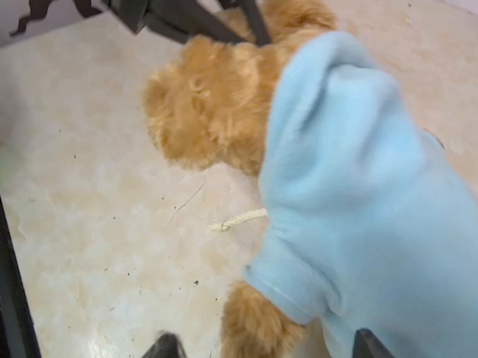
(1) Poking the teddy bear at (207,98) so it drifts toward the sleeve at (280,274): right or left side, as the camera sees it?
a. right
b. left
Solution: b
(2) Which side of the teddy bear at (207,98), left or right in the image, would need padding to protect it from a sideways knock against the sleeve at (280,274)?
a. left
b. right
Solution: b
